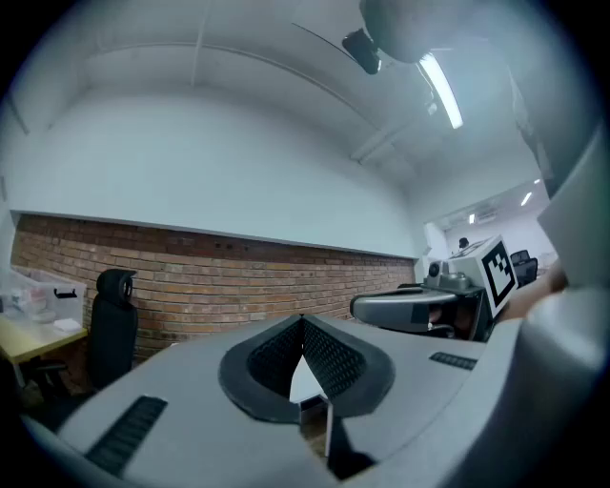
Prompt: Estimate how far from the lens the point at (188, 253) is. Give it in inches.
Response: 30 inches

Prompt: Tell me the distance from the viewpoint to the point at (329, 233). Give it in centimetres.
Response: 122 centimetres

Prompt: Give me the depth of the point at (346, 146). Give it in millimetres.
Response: 1872 millimetres

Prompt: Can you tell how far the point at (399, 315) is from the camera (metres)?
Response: 0.10 metres

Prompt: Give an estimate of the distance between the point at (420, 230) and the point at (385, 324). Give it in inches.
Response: 129 inches

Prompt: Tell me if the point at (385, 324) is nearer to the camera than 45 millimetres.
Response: No

